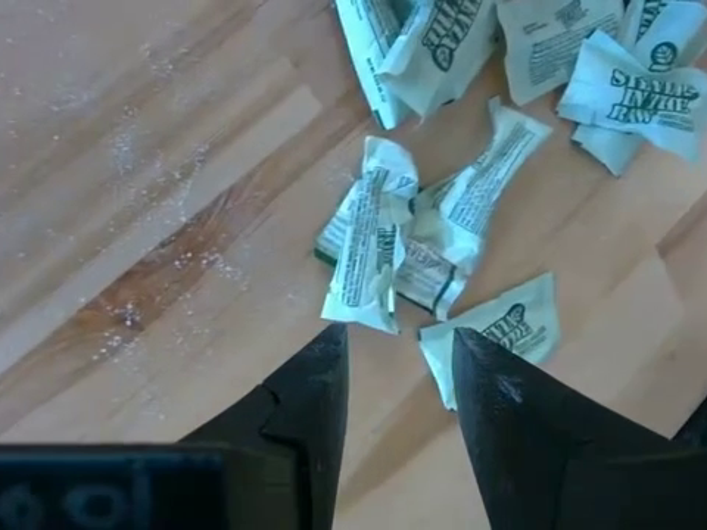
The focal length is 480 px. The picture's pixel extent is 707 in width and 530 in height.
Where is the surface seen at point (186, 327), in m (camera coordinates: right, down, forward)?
(-0.049, 0.018, 0.139)

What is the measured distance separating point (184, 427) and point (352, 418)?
55 millimetres

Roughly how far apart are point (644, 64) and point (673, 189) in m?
0.062

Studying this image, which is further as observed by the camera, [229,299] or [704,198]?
[704,198]

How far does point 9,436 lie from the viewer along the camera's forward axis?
0.417 feet

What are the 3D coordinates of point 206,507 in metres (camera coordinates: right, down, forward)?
(-0.011, 0.019, 0.036)

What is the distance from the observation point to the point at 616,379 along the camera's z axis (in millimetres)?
210

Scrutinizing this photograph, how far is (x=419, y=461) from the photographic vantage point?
178 mm

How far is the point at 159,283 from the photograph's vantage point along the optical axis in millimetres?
135

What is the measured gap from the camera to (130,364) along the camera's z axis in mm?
135

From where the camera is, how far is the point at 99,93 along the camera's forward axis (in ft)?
0.401

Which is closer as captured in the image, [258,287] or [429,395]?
[258,287]

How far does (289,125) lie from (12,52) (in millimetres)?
68

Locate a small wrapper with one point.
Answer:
[495, 331]

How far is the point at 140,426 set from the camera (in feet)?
0.457

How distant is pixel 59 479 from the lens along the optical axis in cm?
3.6

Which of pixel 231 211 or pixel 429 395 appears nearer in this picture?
pixel 231 211

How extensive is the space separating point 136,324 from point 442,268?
95mm
